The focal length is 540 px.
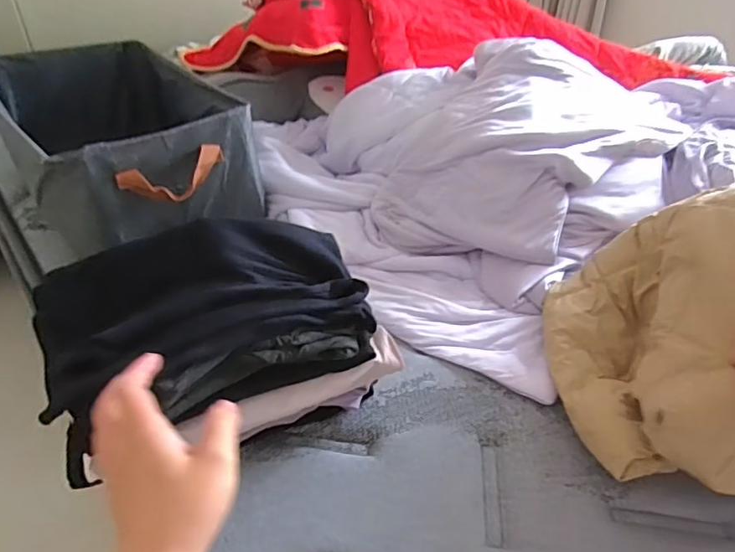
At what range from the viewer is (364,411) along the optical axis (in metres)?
0.62

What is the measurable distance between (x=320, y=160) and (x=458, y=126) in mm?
293

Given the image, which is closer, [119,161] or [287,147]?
[119,161]

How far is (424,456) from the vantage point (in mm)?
569

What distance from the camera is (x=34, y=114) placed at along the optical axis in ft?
3.62

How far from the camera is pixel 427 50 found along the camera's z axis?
110.3 centimetres

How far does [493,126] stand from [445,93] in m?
0.21

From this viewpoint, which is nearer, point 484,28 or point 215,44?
point 484,28

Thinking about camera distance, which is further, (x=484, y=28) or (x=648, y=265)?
(x=484, y=28)

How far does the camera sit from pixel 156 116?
47.23 inches

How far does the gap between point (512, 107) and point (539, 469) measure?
602 millimetres

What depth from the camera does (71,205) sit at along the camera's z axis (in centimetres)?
77.8

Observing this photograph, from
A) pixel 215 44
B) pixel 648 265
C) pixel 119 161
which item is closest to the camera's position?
pixel 648 265

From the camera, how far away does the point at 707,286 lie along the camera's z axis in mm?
506

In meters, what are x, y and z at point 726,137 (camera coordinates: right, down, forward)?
(0.698, -0.270, 0.967)

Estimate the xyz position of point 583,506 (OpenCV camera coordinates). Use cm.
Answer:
(22.1, 23.5, 51.8)

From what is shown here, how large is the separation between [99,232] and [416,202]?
0.46 meters

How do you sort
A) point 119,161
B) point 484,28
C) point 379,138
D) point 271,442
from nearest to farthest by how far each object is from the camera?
point 271,442 → point 119,161 → point 379,138 → point 484,28

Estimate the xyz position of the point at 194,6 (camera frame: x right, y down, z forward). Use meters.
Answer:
(-0.499, -0.798, 1.682)

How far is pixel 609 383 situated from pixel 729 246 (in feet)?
0.64

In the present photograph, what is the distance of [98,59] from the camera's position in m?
1.15

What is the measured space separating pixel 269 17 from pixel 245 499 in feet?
3.15

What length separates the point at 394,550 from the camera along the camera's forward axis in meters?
0.49
